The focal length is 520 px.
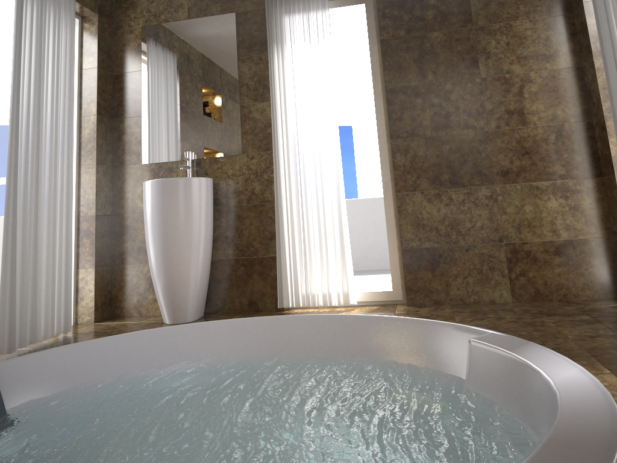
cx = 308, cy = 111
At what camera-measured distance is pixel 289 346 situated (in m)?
2.04

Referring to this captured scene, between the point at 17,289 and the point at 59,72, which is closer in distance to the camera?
the point at 17,289

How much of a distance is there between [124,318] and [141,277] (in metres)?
0.29

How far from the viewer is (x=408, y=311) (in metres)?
3.14

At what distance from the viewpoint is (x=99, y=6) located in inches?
156

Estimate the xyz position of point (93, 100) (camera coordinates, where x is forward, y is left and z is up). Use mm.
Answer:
(3801, 1568, 82)

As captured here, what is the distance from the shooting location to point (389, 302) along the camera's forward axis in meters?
3.44

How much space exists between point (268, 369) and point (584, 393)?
110 centimetres

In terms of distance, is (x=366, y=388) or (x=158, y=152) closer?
(x=366, y=388)

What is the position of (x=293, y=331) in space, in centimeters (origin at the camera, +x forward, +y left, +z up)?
(208, 6, -88)

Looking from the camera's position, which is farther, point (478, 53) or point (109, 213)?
point (109, 213)

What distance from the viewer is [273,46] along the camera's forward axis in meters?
3.80

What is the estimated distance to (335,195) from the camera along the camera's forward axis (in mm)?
3471

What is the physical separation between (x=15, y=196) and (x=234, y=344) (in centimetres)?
159

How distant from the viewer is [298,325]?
6.86 feet

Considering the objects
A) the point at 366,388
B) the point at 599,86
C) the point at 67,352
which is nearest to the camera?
the point at 366,388

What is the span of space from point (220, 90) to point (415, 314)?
6.58ft

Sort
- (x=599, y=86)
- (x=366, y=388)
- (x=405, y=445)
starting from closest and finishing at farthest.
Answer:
(x=405, y=445), (x=366, y=388), (x=599, y=86)

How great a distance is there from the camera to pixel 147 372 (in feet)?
6.23

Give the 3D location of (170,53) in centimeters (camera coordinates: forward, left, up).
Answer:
(396, 105, 44)

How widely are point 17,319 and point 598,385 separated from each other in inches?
109

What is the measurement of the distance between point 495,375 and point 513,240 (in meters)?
1.98

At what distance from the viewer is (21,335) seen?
2773 millimetres
